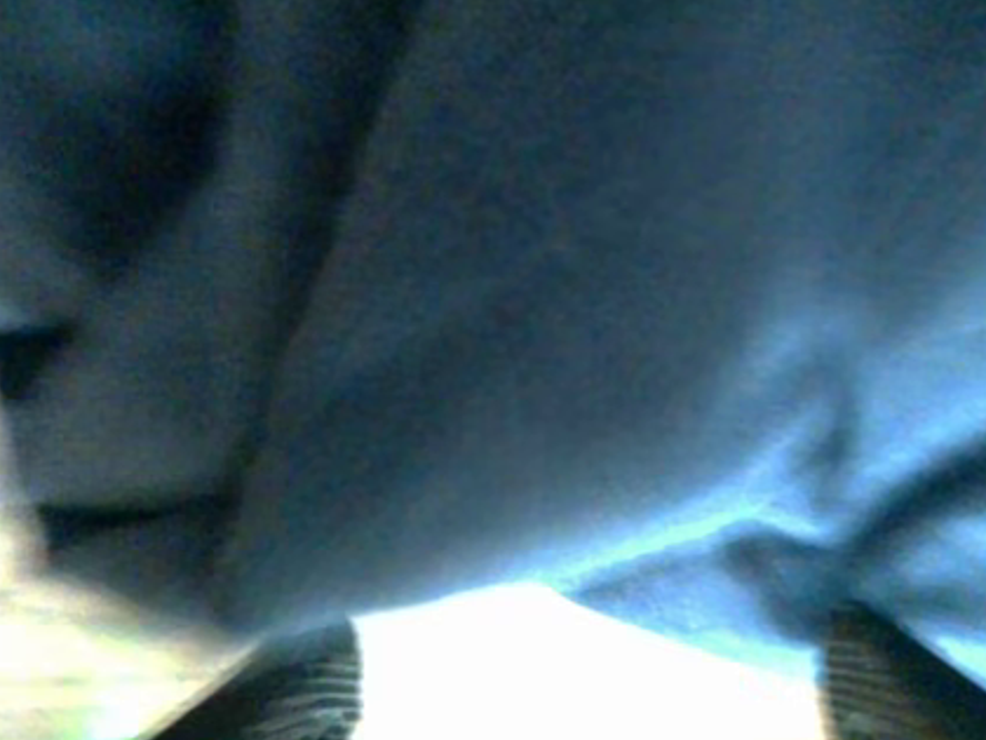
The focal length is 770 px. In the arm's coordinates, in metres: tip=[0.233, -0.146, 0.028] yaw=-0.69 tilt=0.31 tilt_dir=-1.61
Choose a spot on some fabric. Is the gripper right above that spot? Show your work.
Fabric: pixel (721, 287)
Going straight down, the gripper lands at: (544, 434)
Offset right in the image: about 0.028 m
Offset up in the image: about 0.023 m
Image right, in the arm's axes = (cos(yaw), sin(yaw)) = (cos(-0.69), sin(-0.69)) = (0.771, -0.637)
Image up, in the arm's axes = (-sin(yaw), cos(yaw)) = (0.637, 0.771)
Move = offset right * image right + offset up * image up = 0.028 * (0.771, -0.637) + 0.023 * (0.637, 0.771) = (0.036, 0.000) m
Target = tip + move = (0.233, -0.146) + (0.036, 0.000) = (0.269, -0.146) m
Length of the move = sqrt(0.036^2 + 0.000^2) = 0.036 m
Lined up (within 0.02 m)? 0.036 >= 0.02, so no
